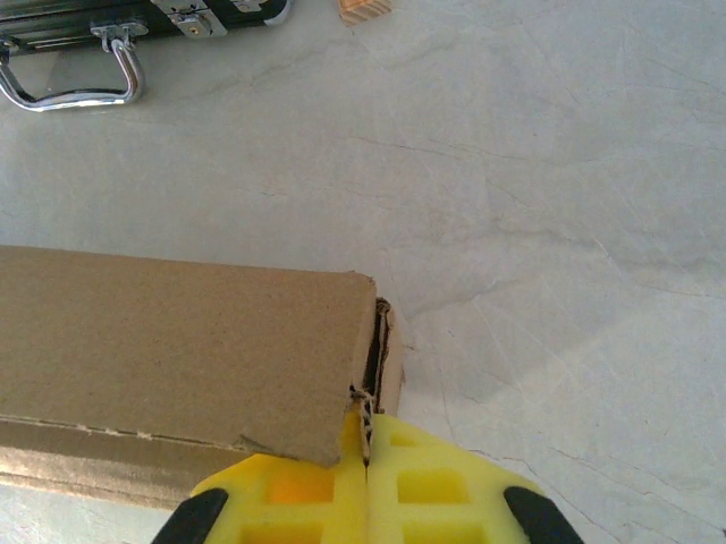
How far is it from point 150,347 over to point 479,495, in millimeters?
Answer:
62 millimeters
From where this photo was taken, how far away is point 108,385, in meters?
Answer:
0.078 meters
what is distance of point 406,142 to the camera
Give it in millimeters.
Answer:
258 millimeters
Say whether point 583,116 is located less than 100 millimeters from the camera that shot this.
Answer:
no
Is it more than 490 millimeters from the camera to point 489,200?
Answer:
no
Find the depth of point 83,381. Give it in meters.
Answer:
0.079 meters
